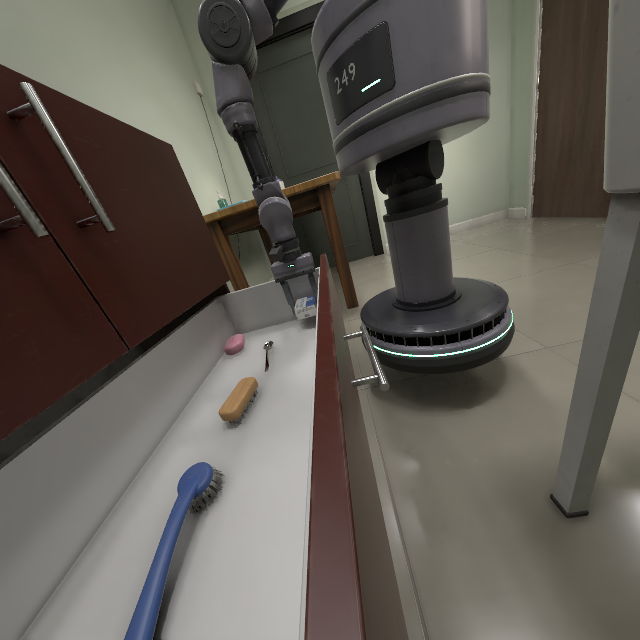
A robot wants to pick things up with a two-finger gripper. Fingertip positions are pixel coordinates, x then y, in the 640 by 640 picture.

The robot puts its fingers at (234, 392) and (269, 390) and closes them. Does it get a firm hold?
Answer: Yes

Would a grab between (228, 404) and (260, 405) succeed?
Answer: Yes

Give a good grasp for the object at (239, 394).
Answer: [[216, 423], [253, 415]]

